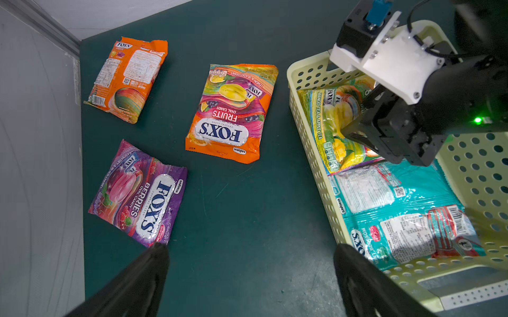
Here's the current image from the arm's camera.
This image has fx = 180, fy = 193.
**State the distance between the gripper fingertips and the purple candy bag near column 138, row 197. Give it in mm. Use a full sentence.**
The gap between the jaw tips and the purple candy bag near column 138, row 197 is about 263mm.

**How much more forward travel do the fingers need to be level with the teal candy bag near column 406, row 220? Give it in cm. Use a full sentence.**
The teal candy bag near column 406, row 220 lies ahead of the gripper tips, along the gripper axis, by 12.4cm.

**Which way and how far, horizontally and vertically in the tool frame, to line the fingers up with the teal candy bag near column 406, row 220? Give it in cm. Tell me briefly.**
Move the gripper 22.3cm right and 10.8cm down.

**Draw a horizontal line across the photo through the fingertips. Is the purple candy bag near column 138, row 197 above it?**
Yes.

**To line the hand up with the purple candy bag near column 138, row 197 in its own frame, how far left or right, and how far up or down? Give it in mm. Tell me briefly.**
You'd move 181mm left and 100mm down.

